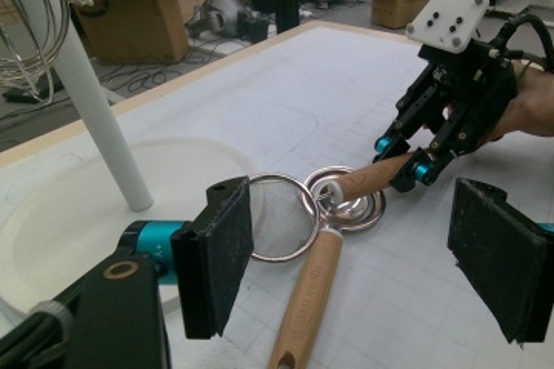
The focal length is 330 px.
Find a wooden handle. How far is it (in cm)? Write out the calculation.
Position in the image: (308, 302)
Edges: (291, 296), (325, 306)
Span in pixels = sqrt((325 - 291)^2 + (306 - 296)^2) = 35 px
Real span: about 2.2 cm
Distance = focal length * real span / span in pixels = 330 * 2.2 / 35 = 20.7 cm
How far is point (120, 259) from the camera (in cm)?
6.7
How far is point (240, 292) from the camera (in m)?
0.23
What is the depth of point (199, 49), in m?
2.31
